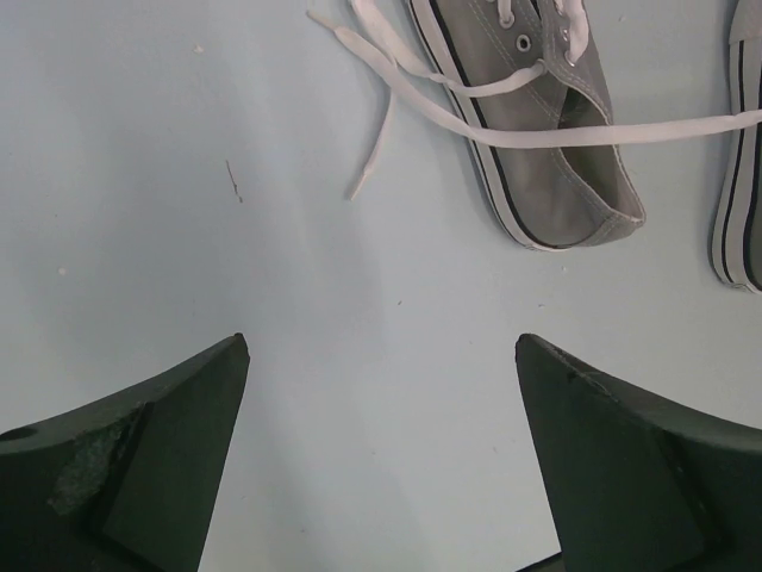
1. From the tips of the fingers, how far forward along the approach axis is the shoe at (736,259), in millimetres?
It's 143 millimetres.
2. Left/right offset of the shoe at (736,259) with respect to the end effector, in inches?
Estimate: 9.9 inches to the right.
